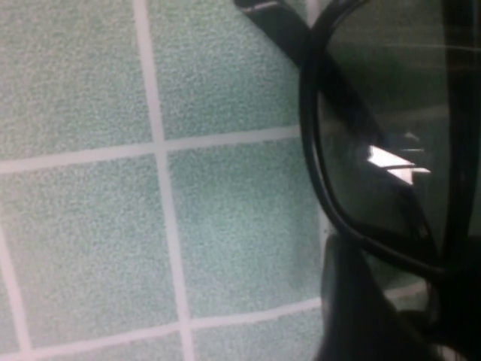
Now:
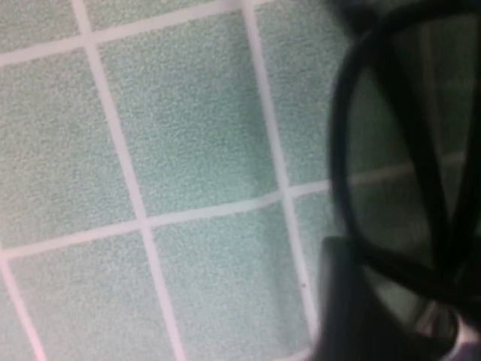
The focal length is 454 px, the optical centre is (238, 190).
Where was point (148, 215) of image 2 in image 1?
[166, 138]
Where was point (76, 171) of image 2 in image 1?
[87, 75]
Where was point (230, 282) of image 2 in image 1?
[247, 219]
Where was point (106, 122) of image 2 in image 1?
[130, 19]
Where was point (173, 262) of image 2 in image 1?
[188, 194]
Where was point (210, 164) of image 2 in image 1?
[243, 83]
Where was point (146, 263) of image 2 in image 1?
[158, 193]
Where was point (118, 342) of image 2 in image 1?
[113, 284]
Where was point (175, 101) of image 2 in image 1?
[213, 5]
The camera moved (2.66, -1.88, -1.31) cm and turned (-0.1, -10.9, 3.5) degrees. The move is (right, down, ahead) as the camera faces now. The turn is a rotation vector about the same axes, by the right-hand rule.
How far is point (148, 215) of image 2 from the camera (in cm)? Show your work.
Match in image 1: (166, 138)
Lens distortion: small
Without the rotation = (166, 138) rotated by (0.1, 10.9, -3.5) degrees = (250, 140)
Shift in x = 250 - 148 = 102 px
Pixels from centre = 250 - 238 = 12 px
Depth = (focal length * move right - pixels from centre * move ahead) / shift = (454 * 2.66 - 12 * (-1.31)) / 102 = (1207.64 - (-15.72)) / 102 = 1223.36 / 102 = 12.0 cm
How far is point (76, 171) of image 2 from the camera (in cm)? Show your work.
Match in image 1: (87, 75)
Lens distortion: small
Without the rotation = (87, 75) rotated by (0.1, 10.9, -3.5) degrees = (172, 86)
Shift in x = 172 - 76 = 96 px
Pixels from centre = 172 - 238 = -66 px
Depth = (focal length * move right - pixels from centre * move ahead) / shift = (454 * 2.66 - (-66) * (-1.31)) / 96 = (1207.64 - 86.46) / 96 = 1121.18 / 96 = 11.7 cm
